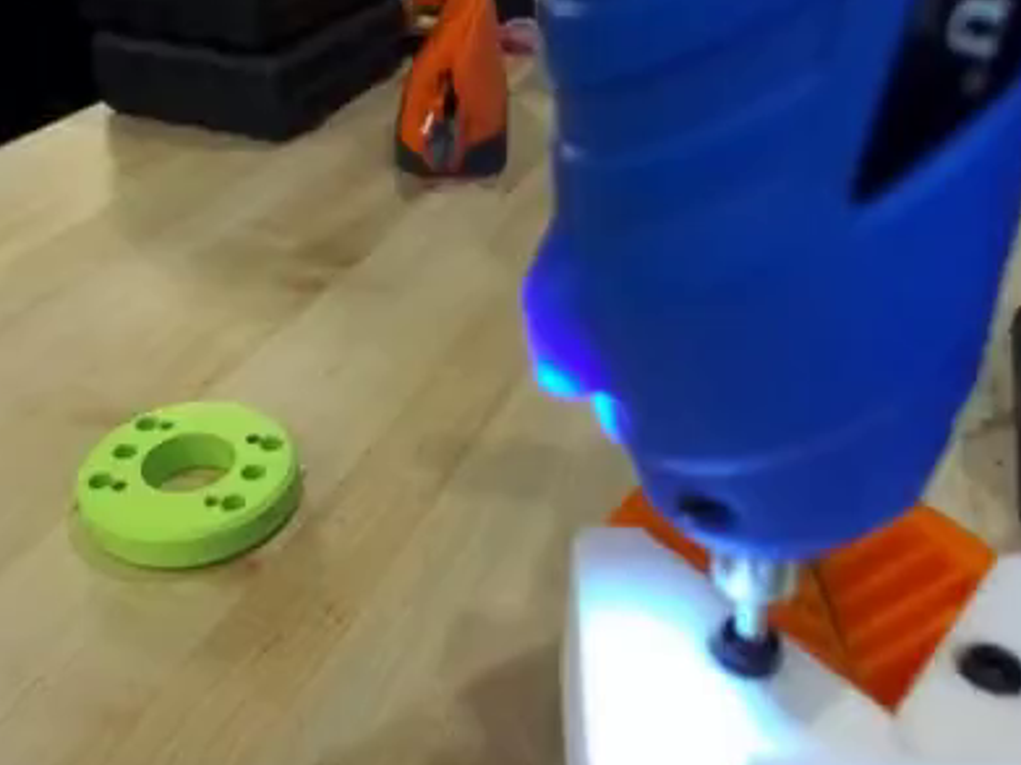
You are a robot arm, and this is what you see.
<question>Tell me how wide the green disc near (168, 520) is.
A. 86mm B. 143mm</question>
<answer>A.</answer>
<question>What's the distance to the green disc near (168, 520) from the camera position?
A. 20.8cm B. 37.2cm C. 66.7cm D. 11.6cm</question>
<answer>B.</answer>
